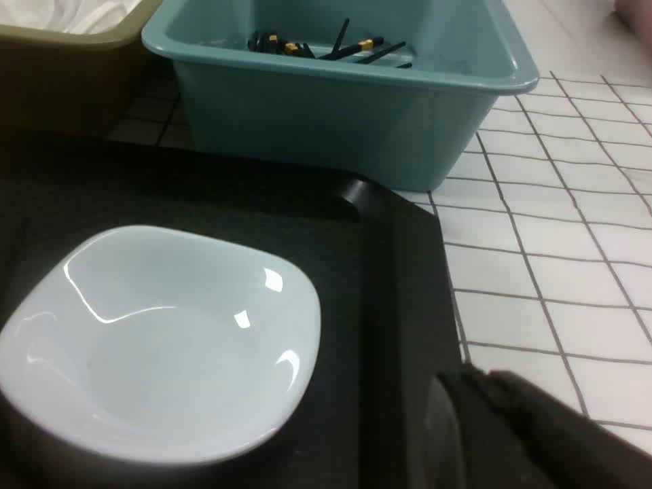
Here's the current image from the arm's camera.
width of the top bowl at x=158, y=341: 13.2 centimeters
the top bowl at x=158, y=341 distance from lens: 29.8 centimeters
